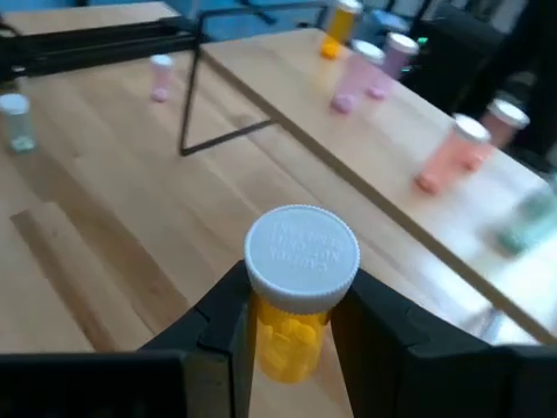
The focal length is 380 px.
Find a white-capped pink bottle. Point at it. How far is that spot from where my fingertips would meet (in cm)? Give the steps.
Where the fingertips would meet: at (295, 272), depth ≈ 10.9 cm
White-capped pink bottle: at (366, 57), depth ≈ 32.4 cm
Ahead = object depth - fingertip depth = 32.4 - 10.9 = 21.5 cm
Right of the fingertips ≈ 8.3 cm
Down from the fingertips ≈ -15.0 cm
Straight-line distance = sqrt(ahead^2 + right^2 + down^2) = sqrt(21.5^2 + 8.3^2 + (-15.0)^2) = 27.5 cm
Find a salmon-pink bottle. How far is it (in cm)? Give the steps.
Position in the image: (467, 137)
Edges: (430, 193), (476, 120)
Span in the image = sqrt((476 - 430)^2 + (193 - 120)^2) = 86 px
True span ≈ 6.6 cm
Depth = focal length * true span / span in the image = 380 * 6.6 / 86 = 29.2 cm
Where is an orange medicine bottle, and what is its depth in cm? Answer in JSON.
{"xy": [302, 251], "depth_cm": 8.2}
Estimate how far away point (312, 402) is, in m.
0.32
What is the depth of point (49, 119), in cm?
46.2
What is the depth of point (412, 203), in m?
0.30
